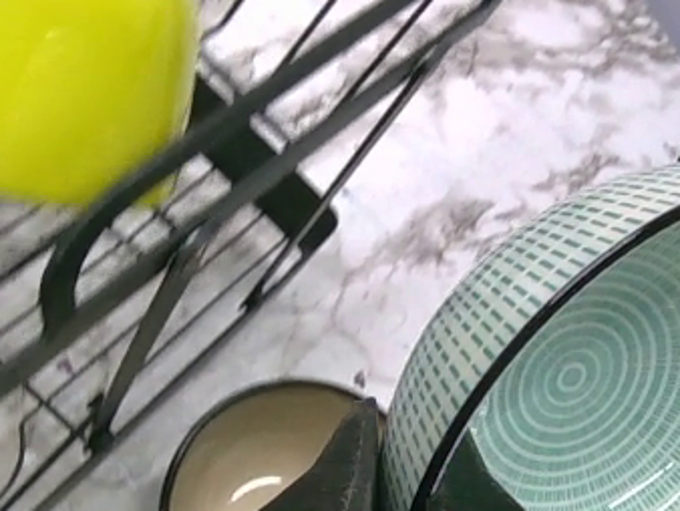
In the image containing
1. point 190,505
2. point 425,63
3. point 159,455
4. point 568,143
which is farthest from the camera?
point 568,143

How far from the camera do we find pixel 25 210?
418mm

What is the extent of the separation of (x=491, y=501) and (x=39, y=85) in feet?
0.323

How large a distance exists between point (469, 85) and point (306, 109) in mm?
138

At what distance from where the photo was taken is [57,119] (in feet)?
0.460

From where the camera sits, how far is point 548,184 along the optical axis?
57.1 cm

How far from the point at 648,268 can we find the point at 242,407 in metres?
0.236

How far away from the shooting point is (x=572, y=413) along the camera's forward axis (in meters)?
0.162

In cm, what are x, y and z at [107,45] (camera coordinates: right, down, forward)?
(-3.9, -3.5, 14.4)

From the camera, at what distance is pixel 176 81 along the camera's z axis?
0.526 feet

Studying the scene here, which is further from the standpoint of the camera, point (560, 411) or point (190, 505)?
point (190, 505)

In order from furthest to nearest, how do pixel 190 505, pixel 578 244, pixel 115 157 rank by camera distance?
pixel 190 505 → pixel 115 157 → pixel 578 244

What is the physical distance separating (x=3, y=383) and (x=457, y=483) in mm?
90

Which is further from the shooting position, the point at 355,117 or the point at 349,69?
the point at 349,69

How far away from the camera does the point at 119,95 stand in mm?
147

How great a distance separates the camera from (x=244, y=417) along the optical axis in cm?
35.4

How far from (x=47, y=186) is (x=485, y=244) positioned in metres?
0.410

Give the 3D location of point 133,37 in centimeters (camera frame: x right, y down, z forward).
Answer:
(-3.5, -3.8, 14.8)

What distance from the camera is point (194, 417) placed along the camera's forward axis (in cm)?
40.3

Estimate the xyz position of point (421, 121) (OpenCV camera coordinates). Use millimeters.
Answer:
(57, -91, 548)

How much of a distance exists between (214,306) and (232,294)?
1.3cm

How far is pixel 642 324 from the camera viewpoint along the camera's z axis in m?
0.154

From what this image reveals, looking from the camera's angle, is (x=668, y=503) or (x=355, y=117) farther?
(x=355, y=117)
